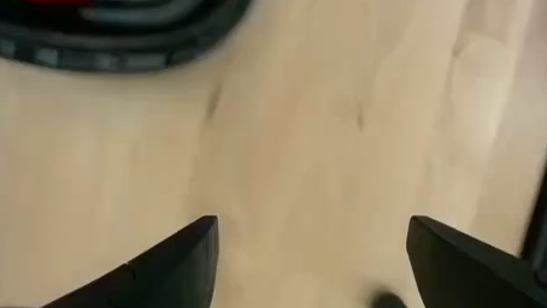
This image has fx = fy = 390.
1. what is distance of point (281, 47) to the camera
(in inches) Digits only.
8.8
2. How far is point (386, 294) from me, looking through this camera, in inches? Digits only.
10.0
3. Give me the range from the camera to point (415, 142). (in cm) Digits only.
24.9
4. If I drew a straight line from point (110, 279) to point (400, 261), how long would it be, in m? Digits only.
0.064
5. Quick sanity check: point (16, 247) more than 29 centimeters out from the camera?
no
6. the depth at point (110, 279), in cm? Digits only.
6.7
